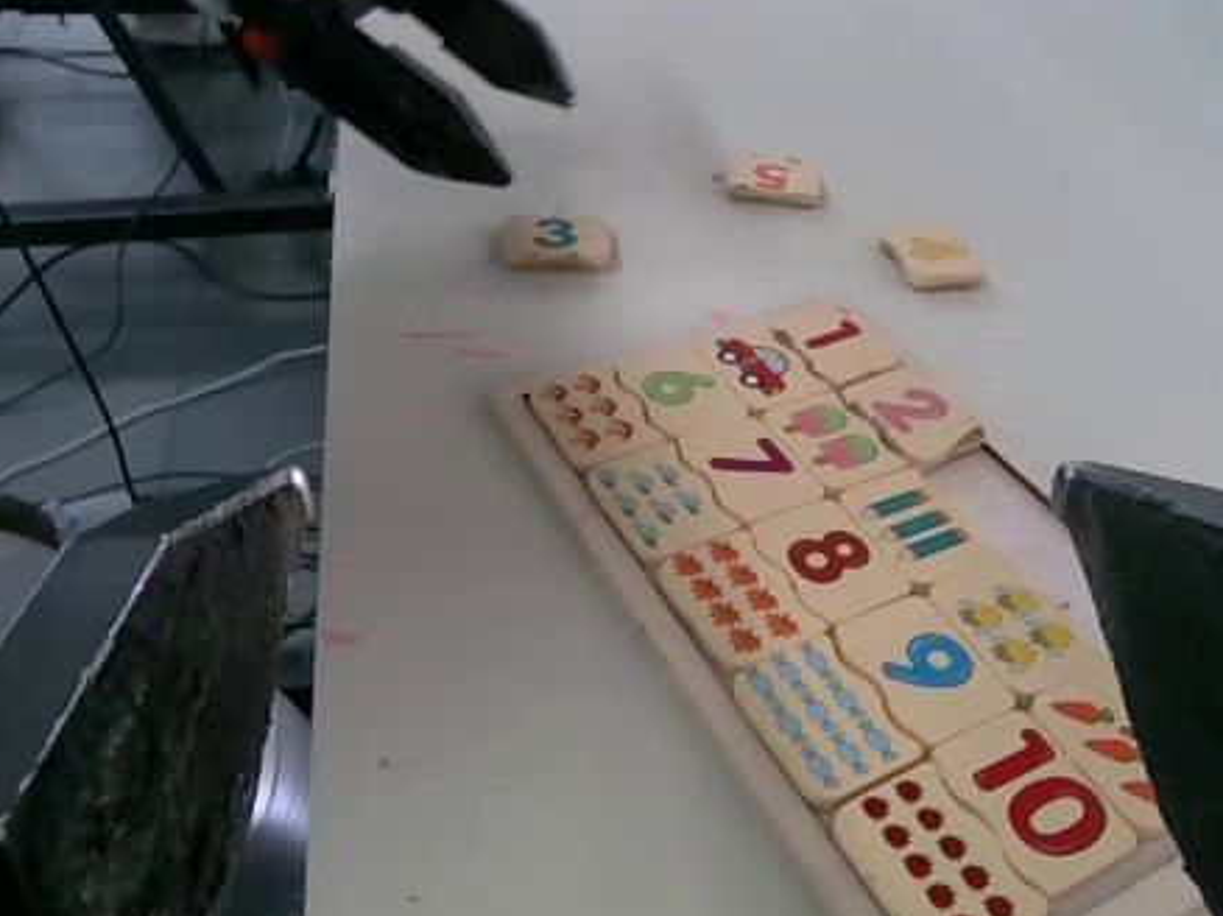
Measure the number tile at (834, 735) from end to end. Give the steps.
Physical size ≈ 3.5 cm
Edge pixels: (776, 653), (868, 783)
Apparent size = sqrt((868 - 776)^2 + (783 - 653)^2) = 159 px
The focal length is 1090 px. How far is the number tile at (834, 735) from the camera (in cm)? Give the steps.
Depth = focal length * physical size / apparent size = 1090 * 3.5 / 159 = 24.0 cm
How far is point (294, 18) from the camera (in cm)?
31.6
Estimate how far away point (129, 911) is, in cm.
6.6
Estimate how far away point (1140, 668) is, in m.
0.09
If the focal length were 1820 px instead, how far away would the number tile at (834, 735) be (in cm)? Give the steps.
Depth = focal length * physical size / apparent size = 1820 * 3.5 / 159 = 40.1 cm
